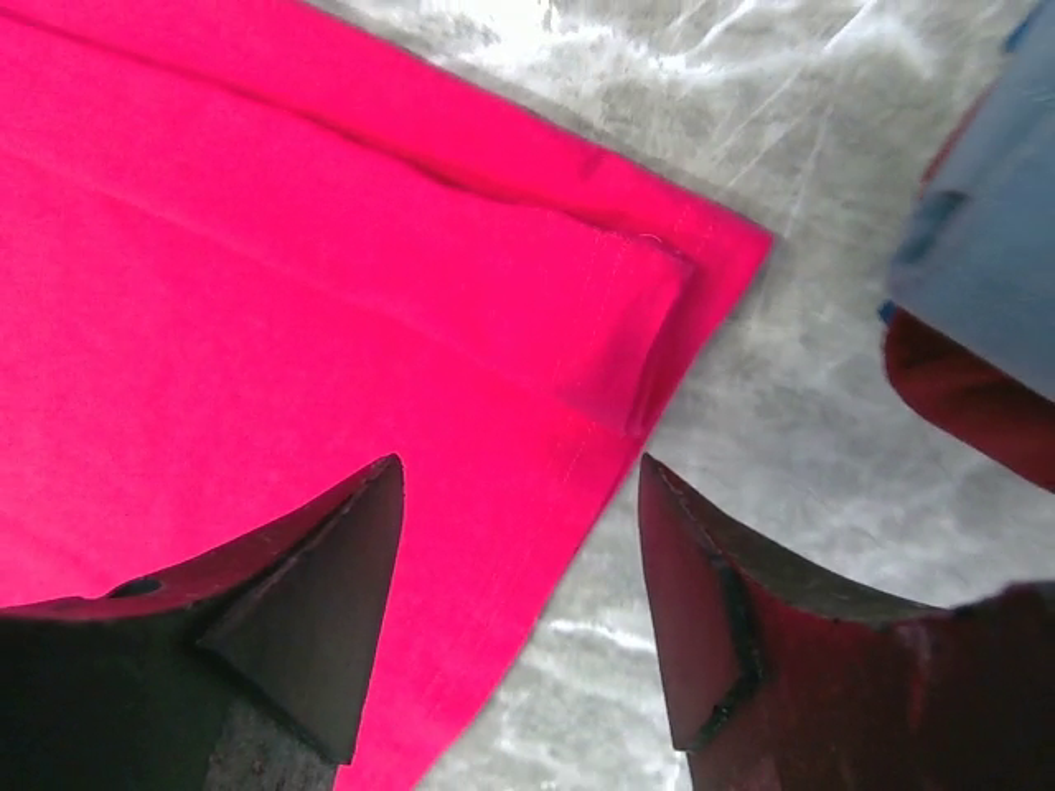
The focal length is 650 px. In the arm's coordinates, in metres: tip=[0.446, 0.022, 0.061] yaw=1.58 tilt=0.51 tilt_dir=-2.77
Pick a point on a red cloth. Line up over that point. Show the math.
Red cloth: at (299, 256)
Going straight down, the gripper lands at: (549, 406)
Error right in the image ≈ -0.073 m
Error up in the image ≈ 0.040 m
Image right, in the arm's axes = (cos(yaw), sin(yaw)) = (cos(1.58), sin(1.58)) = (-0.009, 1.000)
Image up, in the arm's axes = (-sin(yaw), cos(yaw)) = (-1.000, -0.009)
Move = error right × image right + error up × image up = -0.073 × (-0.009, 1.000) + 0.040 × (-1.000, -0.009) = (-0.039, -0.073) m
Goal = tip + move = (0.446, 0.022) + (-0.039, -0.073) = (0.407, -0.051) m
Length of the move = √((-0.039)² + (-0.073)²) = 0.083 m
Lined up to begin with (within 0.02 m)? 0.083 ≥ 0.02, so no
